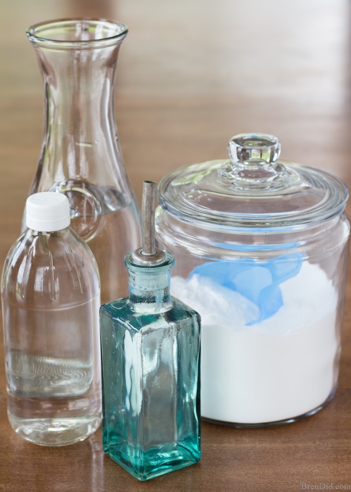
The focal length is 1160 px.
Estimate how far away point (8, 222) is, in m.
1.142
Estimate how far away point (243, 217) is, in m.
0.785
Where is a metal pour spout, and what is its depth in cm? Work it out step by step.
Location: (148, 230)
Edge pixels: (148, 180), (148, 265)
Apparent span = 265 − 180 = 85 px
Physical span ≈ 5.4 cm
Depth = focal length × physical span / apparent span = 1160 × 5.4 / 85 = 73.7 cm
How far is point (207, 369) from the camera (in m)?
0.826
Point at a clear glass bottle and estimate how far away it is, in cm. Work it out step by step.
Location: (150, 372)
Edge pixels: (144, 187), (152, 476)
Apparent span = √((152 − 144)² + (476 − 187)²) = 289 px
Physical span ≈ 19.4 cm
Depth = focal length × physical span / apparent span = 1160 × 19.4 / 289 = 77.9 cm
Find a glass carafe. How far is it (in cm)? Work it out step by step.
Location: (87, 141)
Edge pixels: (67, 20), (111, 299)
Apparent span = √((111 − 67)² + (299 − 20)²) = 282 px
Physical span ≈ 21.0 cm
Depth = focal length × physical span / apparent span = 1160 × 21.0 / 282 = 86.4 cm
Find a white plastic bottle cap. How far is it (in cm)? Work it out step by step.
Location: (47, 211)
Edge pixels: (25, 212), (69, 211)
Apparent span = √((69 − 25)² + (212 − 211)²) = 44 px
Physical span ≈ 2.9 cm
Depth = focal length × physical span / apparent span = 1160 × 2.9 / 44 = 76.5 cm
